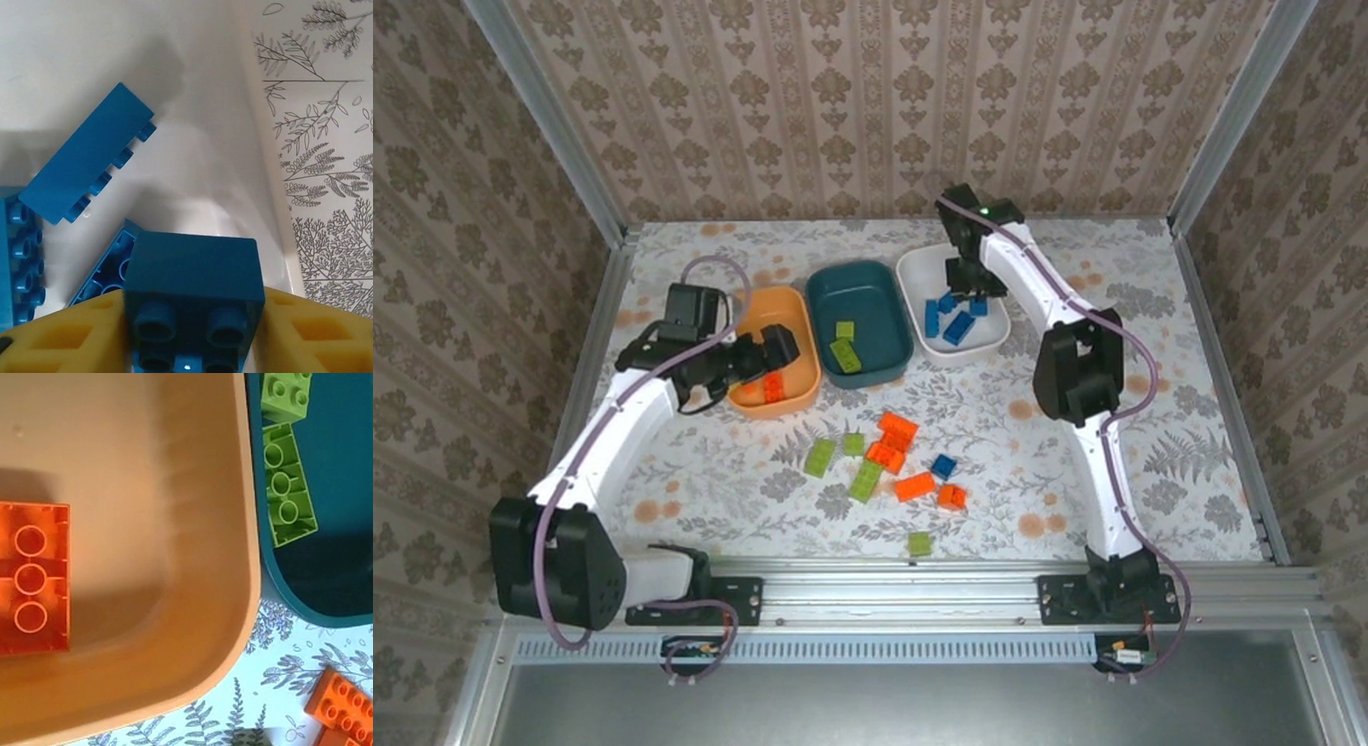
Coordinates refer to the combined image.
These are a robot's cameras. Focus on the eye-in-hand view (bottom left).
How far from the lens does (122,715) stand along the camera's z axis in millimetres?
173

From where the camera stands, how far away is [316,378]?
0.974 ft

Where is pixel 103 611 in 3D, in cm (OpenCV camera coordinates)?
(-4.1, 2.6, 23.3)

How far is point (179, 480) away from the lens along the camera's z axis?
238mm

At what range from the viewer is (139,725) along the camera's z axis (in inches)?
9.69

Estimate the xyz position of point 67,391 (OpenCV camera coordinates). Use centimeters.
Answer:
(-5.7, -8.0, 22.5)

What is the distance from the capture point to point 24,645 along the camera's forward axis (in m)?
0.20

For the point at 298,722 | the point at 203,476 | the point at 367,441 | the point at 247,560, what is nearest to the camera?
the point at 247,560

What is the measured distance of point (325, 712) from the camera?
288mm

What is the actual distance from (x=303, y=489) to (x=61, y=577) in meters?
0.14

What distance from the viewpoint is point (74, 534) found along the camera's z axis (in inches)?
8.95

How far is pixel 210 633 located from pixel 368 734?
170 millimetres

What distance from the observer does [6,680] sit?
0.20 metres

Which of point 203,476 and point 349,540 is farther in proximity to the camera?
point 349,540

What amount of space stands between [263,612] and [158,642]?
0.08 metres

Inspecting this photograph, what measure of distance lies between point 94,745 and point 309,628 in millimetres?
148
